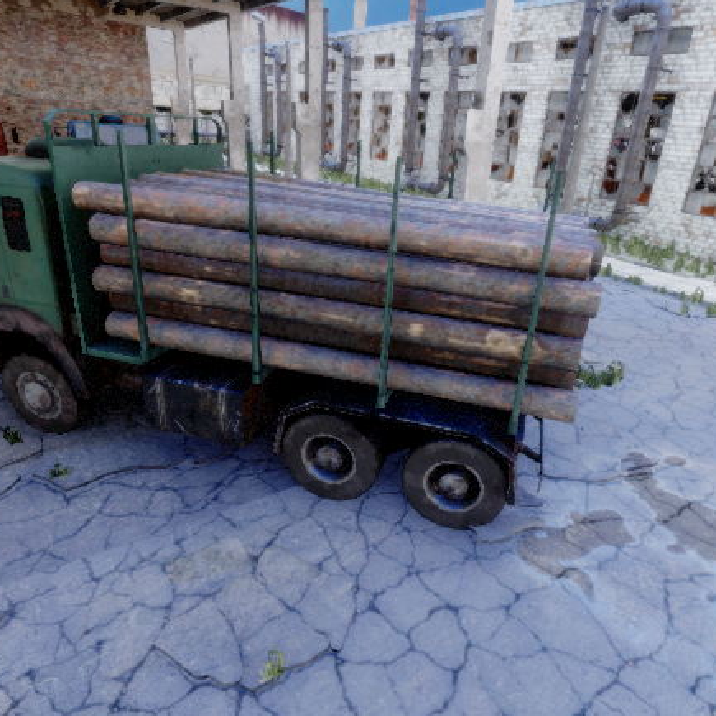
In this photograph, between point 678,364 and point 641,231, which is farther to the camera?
point 641,231

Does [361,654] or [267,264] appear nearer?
[361,654]

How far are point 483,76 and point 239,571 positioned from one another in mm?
8861

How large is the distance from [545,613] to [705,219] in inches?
935

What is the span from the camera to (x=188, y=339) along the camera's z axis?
248 inches

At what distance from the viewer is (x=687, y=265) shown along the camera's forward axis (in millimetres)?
20309

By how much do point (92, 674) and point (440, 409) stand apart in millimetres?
4157

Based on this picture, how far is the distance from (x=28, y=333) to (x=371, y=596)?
5491 millimetres

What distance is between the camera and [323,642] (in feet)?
16.2

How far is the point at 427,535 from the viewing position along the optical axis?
6.33 metres

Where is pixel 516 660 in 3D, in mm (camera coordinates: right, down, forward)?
(1493, 2830, 4868)

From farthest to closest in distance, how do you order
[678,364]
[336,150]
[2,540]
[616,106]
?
[336,150]
[616,106]
[678,364]
[2,540]

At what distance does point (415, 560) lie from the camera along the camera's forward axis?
235 inches

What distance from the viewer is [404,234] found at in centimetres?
502

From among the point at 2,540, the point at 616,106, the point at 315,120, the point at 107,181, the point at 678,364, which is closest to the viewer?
the point at 2,540

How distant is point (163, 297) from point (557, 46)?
29665 millimetres

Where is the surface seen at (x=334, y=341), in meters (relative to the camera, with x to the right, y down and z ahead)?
(-0.24, -0.19, 5.92)

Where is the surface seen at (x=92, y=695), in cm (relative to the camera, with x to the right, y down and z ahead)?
(-216, 278, 457)

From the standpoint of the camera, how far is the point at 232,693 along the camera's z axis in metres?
4.58

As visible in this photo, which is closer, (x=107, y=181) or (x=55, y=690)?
(x=55, y=690)

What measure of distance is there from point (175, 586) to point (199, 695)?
1251 mm

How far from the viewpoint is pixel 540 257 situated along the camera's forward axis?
15.3ft

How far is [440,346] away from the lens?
209 inches
